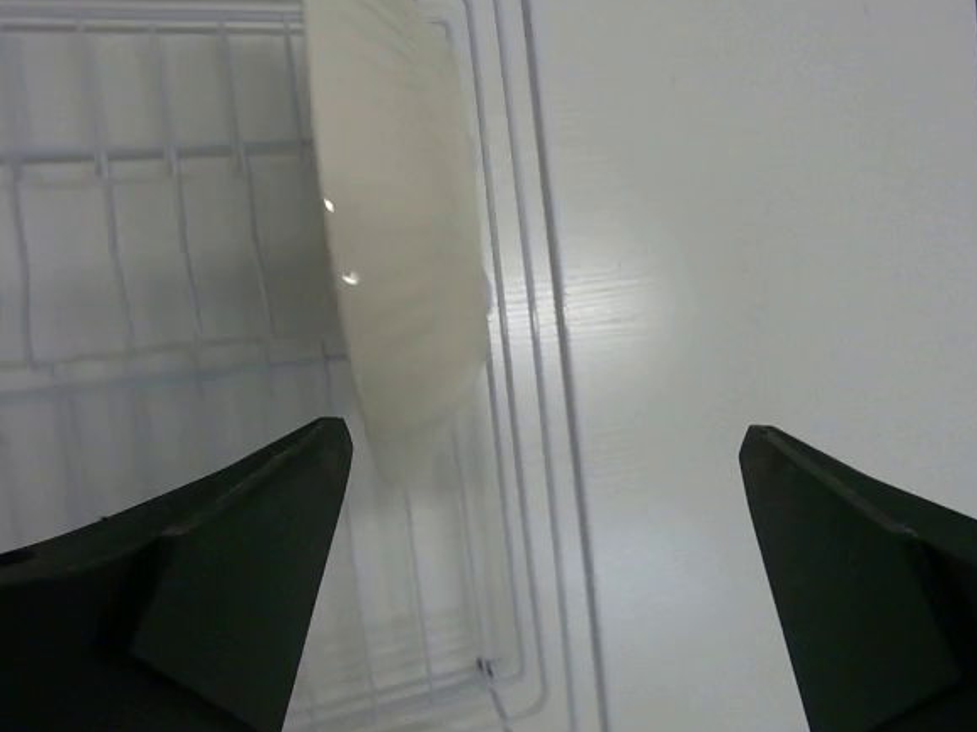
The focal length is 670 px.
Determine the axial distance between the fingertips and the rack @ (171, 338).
139 mm

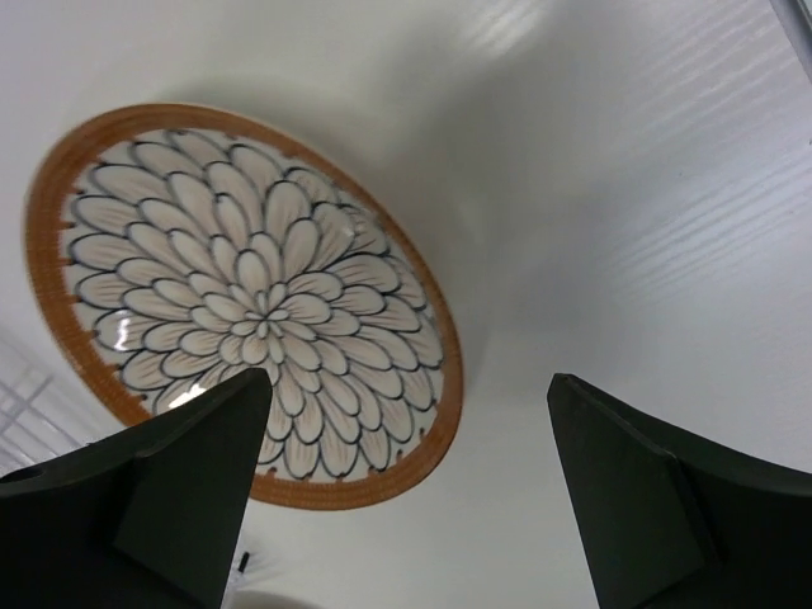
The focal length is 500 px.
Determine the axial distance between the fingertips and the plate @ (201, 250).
93 mm

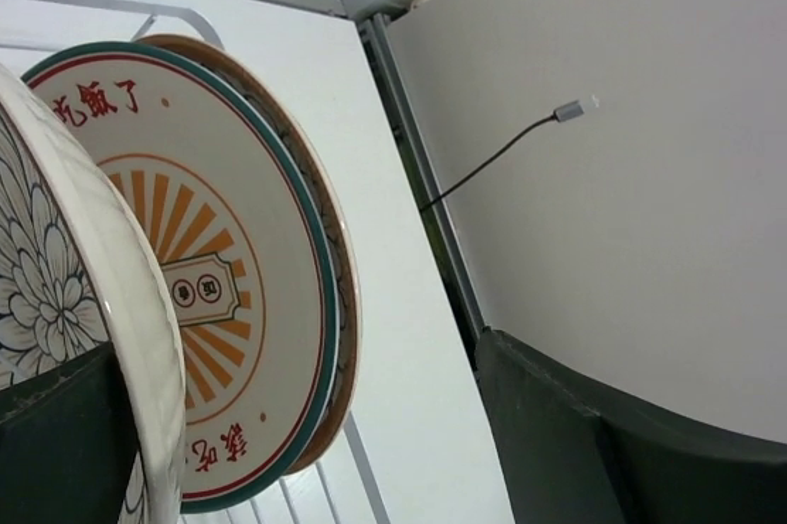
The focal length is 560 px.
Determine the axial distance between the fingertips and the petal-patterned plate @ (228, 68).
100 mm

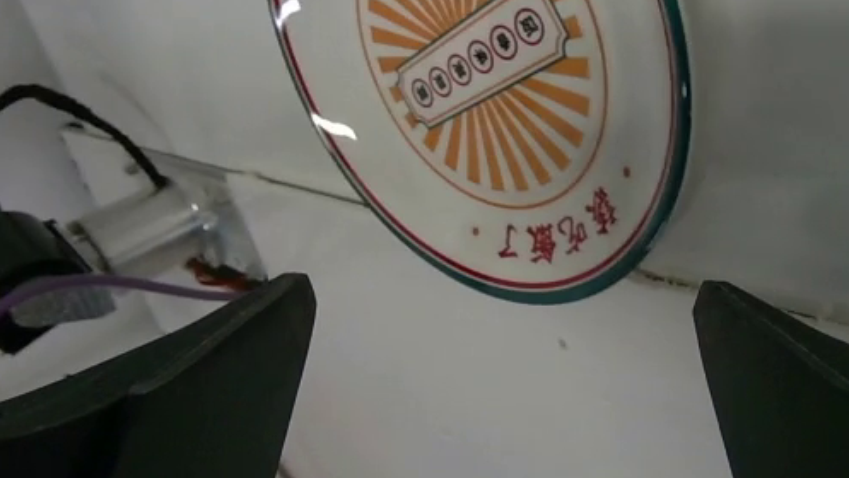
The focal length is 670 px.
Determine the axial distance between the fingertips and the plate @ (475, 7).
118 mm

